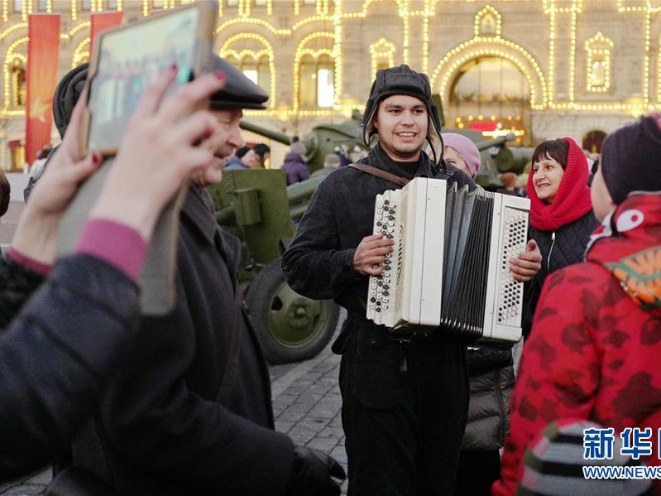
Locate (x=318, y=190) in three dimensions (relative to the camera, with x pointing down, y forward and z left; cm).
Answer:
(-23, 360, 5)

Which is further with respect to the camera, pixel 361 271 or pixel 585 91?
pixel 585 91

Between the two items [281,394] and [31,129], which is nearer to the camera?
[281,394]

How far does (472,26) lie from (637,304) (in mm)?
39548

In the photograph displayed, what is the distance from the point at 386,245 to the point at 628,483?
1504 millimetres

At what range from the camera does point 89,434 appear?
192 centimetres

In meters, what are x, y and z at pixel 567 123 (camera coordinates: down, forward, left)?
(-5.31, 39.04, -10.17)

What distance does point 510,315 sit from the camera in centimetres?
331

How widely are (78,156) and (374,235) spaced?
2.00 m

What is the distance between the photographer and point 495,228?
11.0 ft

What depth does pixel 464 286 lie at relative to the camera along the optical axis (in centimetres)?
328

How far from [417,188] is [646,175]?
1154 mm

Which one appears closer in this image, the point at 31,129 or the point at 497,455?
the point at 497,455

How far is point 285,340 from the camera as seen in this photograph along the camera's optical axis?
7.50 meters

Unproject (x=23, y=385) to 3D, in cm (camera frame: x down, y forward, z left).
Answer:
(17, 115, 38)

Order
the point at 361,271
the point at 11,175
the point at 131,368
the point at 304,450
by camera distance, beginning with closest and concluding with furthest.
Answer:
the point at 131,368, the point at 304,450, the point at 361,271, the point at 11,175

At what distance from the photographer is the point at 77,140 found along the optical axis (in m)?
1.37

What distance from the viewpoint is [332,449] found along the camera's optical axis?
17.2 feet

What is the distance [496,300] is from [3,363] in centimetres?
238

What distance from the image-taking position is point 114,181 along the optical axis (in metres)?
1.17

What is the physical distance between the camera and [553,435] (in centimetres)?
187

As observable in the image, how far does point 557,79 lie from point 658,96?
4.37 m

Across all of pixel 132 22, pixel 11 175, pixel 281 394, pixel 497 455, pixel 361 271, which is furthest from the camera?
pixel 11 175
